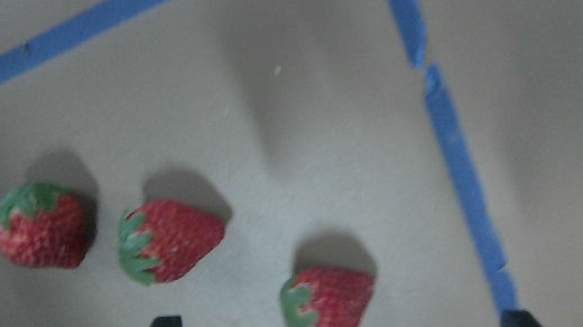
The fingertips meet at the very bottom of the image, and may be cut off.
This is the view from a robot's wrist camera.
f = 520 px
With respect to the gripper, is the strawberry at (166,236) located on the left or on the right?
Left
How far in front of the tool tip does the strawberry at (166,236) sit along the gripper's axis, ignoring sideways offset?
0.030 m
